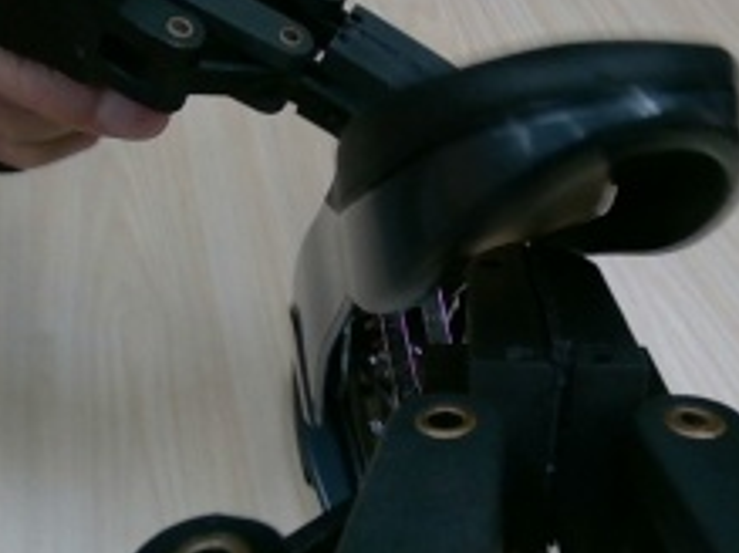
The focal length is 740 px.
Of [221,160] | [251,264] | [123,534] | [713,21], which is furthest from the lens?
[713,21]

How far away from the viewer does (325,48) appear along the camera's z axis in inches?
6.42

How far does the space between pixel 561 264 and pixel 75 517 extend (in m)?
0.231

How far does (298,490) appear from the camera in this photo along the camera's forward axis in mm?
276

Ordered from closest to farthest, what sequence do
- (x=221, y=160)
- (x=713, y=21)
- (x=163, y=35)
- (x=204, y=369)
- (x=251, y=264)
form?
(x=163, y=35)
(x=204, y=369)
(x=251, y=264)
(x=221, y=160)
(x=713, y=21)

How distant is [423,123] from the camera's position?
85mm

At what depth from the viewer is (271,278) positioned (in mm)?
328

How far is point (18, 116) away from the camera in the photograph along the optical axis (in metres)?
0.185

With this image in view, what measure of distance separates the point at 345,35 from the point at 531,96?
0.311 feet

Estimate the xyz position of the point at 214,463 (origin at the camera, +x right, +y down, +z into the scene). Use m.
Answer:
(-0.056, 0.070, 0.283)

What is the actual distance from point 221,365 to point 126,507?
0.062 meters

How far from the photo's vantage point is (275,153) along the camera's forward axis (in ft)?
1.211

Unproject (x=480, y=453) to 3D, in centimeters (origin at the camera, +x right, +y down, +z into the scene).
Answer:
(1.0, 1.6, 6.7)

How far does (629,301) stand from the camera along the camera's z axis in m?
0.317

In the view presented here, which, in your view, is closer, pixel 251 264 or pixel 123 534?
pixel 123 534

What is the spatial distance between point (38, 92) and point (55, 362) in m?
0.169

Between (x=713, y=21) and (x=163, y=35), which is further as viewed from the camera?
(x=713, y=21)

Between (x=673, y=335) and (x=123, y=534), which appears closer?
(x=123, y=534)

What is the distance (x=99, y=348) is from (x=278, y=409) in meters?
0.078

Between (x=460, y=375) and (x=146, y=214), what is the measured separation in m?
0.287

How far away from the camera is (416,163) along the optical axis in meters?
0.087

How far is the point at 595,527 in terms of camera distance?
79 millimetres

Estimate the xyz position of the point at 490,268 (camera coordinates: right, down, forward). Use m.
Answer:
(0.018, -0.001, 0.104)
